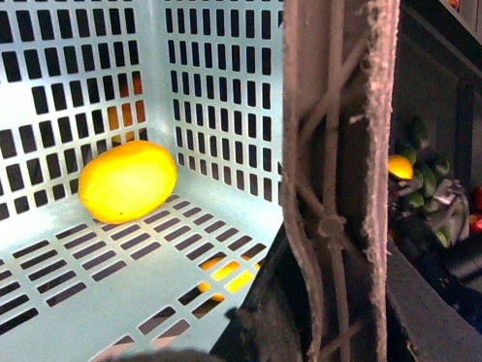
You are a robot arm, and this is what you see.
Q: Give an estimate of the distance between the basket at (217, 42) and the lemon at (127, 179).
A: 12.8 centimeters.
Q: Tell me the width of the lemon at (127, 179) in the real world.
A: 7.8 centimeters.
